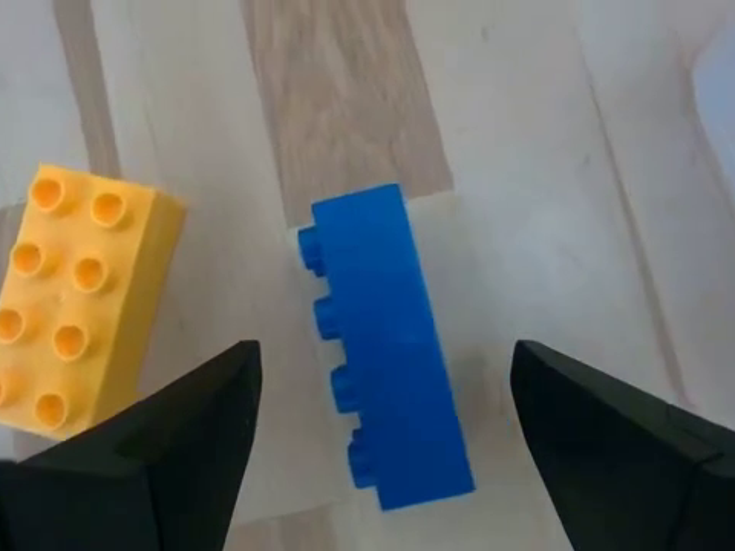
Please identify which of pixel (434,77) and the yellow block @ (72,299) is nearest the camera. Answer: Going with the yellow block @ (72,299).
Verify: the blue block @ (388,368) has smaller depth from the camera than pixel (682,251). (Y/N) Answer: Y
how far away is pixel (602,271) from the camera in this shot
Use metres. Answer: The depth is 0.131m.
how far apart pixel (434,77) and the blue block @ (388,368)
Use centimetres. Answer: Looks like 8.3cm.
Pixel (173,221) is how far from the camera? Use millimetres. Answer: Roughly 130mm.
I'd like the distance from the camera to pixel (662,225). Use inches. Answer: Looks like 5.2in.
